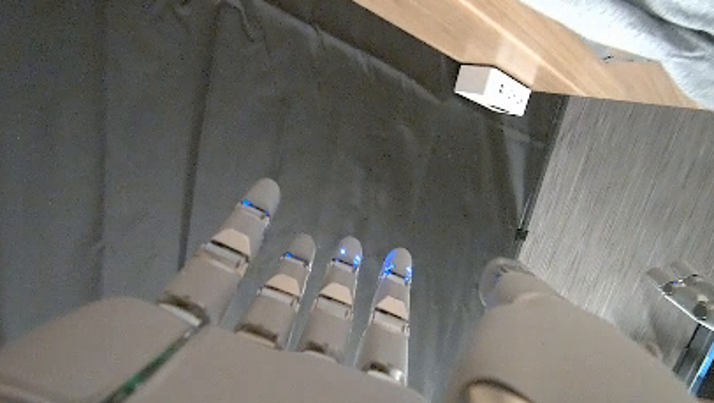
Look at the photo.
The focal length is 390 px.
Does pixel (609,178) lie farther from the camera than the shorts at (677,0)? Write 1 for yes and 0 for no. 1
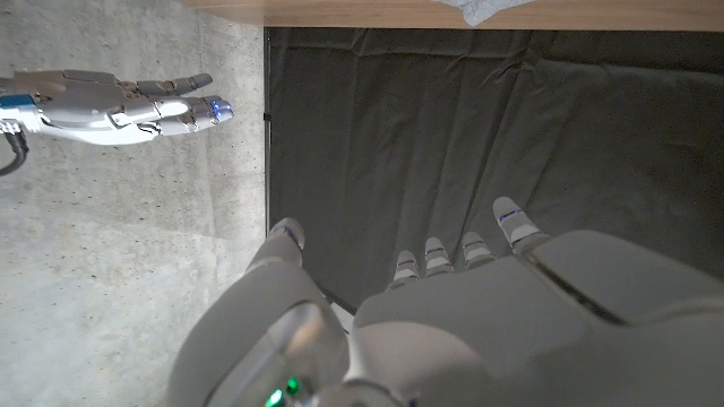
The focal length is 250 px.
Does pixel (177,75) lie farther from the camera than pixel (226,222)? Write 1 for yes and 0 for no. 0
